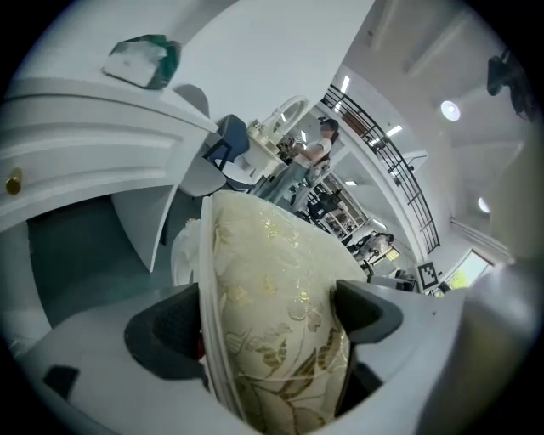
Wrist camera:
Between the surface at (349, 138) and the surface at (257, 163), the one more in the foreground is the surface at (257, 163).
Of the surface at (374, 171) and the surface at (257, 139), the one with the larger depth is the surface at (374, 171).
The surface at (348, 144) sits 11 ft from the camera.
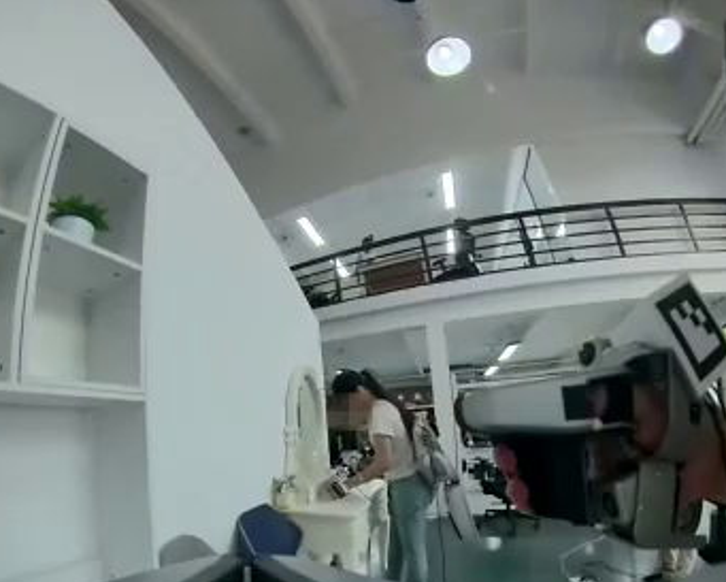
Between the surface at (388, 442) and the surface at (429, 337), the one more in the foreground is the surface at (388, 442).
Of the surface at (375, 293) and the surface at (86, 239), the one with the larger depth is the surface at (375, 293).
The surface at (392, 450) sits 5 ft from the camera.
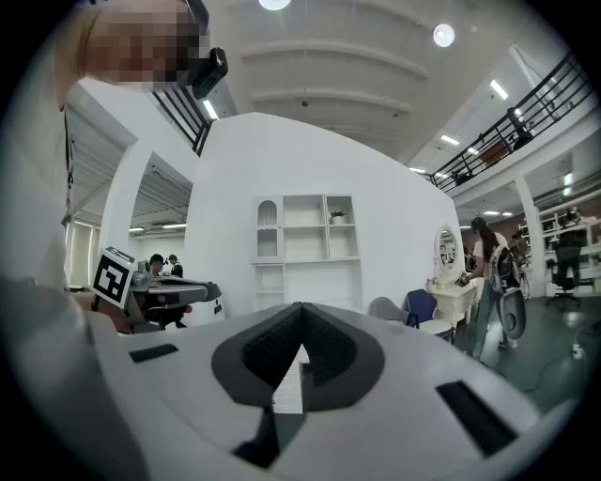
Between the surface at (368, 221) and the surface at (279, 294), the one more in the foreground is the surface at (279, 294).
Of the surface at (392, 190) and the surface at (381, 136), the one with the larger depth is the surface at (381, 136).
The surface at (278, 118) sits 6 ft from the camera.
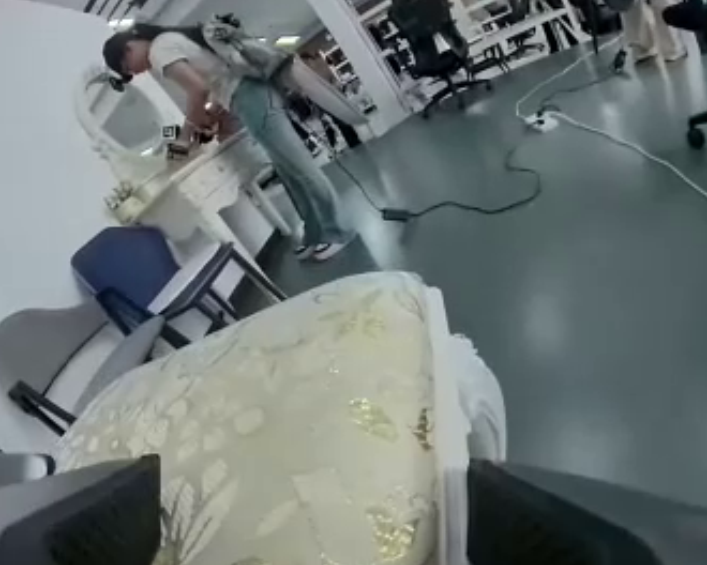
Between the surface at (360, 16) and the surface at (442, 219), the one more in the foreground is the surface at (442, 219).
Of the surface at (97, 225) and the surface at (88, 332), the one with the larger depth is the surface at (97, 225).
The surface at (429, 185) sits 6 ft from the camera.
